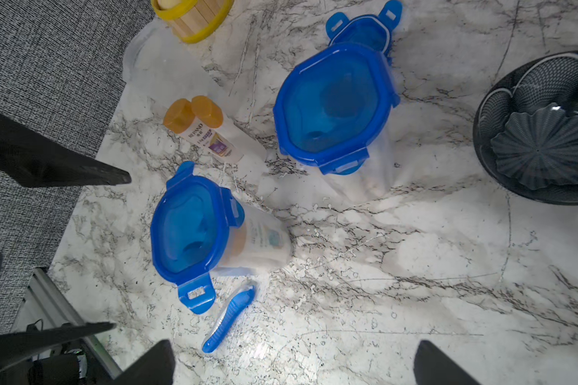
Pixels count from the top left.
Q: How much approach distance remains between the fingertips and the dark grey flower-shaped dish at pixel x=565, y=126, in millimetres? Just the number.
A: 168
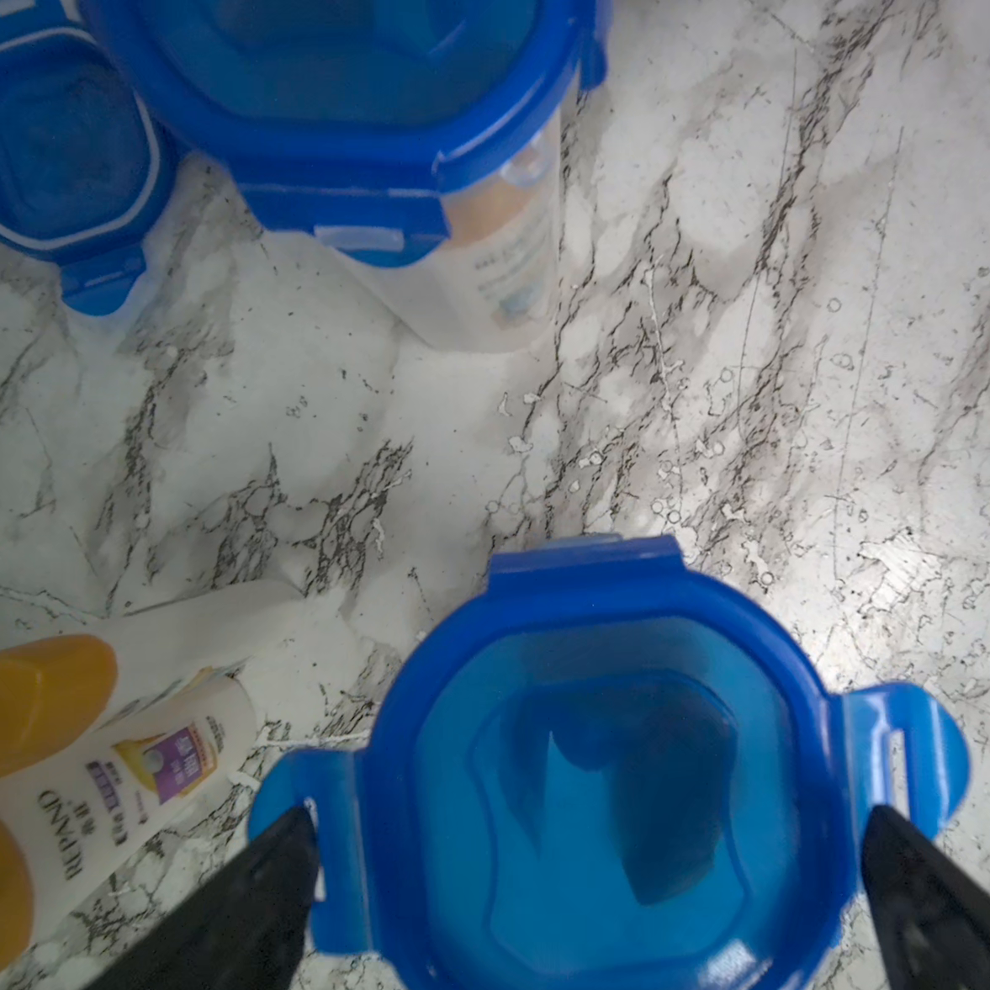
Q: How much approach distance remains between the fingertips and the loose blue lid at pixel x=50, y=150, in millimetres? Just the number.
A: 189
